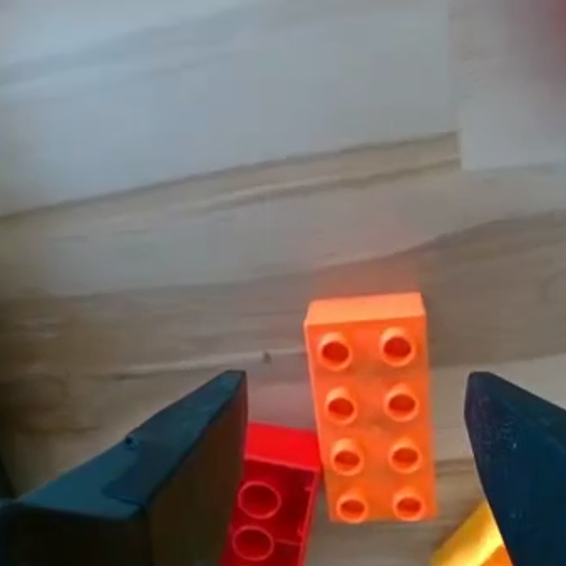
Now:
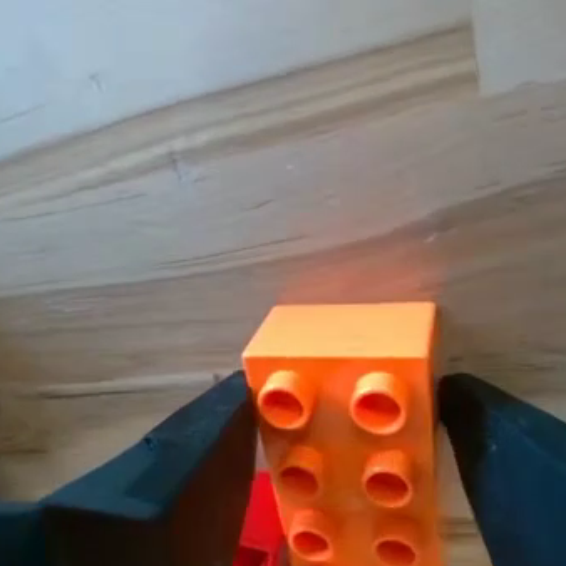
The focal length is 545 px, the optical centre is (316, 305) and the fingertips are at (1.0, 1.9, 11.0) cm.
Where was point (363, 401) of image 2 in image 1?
[387, 346]
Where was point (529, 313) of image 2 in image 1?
[479, 304]
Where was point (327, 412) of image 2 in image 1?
[362, 359]
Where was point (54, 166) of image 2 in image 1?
[168, 197]
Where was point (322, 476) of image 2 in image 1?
[357, 403]
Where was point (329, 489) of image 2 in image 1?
[361, 413]
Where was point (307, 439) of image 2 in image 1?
[349, 377]
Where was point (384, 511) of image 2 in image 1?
[399, 424]
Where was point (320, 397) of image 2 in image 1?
[359, 349]
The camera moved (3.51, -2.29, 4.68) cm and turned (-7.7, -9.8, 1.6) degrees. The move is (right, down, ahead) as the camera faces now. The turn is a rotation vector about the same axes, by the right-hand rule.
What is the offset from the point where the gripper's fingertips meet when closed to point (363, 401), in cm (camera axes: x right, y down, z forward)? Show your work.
In image 1: (387, 346)
Lens distortion: small
Without the rotation = (387, 346) rotated by (7.7, 9.8, -1.6) degrees = (485, 269)
Shift in y = 269 - 401 = -132 px
Pixels from centre = 269 - 305 = -36 px
Depth = (focal length · move down - pixels from centre · move ahead) / shift = (545 · (-2.29) - (-36) · 4.68) / (-132) = (-1248.05 - (-168.48)) / (-132) = -1079.57 / (-132) = 8.2 cm
Right of the camera = (x - centre x) · depth / focal length = (363 - 316) · 8.2 / 545 = 0.7 cm
Down from the camera = (y - centre y) · depth / focal length = (401 - 305) · 8.2 / 545 = 1.4 cm
Offset = (right, down, depth) - fingertips = (0.7, 1.4, 8.2) - (1.0, 1.9, 11.0) = (-0.3, -0.5, -2.8) cm
Is that point where the fingertips would close? maybe
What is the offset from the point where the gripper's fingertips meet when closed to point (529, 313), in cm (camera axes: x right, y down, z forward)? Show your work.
In image 1: (479, 304)
Lens distortion: small
Without the rotation = (479, 304) rotated by (7.7, 9.8, -1.6) degrees = (588, 221)
Shift in y = 221 - 313 = -92 px
Pixels from centre = 221 - 305 = -84 px
Depth = (focal length · move down - pixels from centre · move ahead) / shift = (545 · (-2.29) - (-84) · 4.68) / (-92) = (-1248.05 - (-393.12)) / (-92) = -854.93 / (-92) = 9.3 cm
Right of the camera = (x - centre x) · depth / focal length = (529 - 316) · 9.3 / 545 = 3.6 cm
Down from the camera = (y - centre y) · depth / focal length = (313 - 305) · 9.3 / 545 = 0.1 cm
Offset = (right, down, depth) - fingertips = (3.6, 0.1, 9.3) - (1.0, 1.9, 11.0) = (2.6, -1.8, -1.7) cm
Is that point where the fingertips would close? no
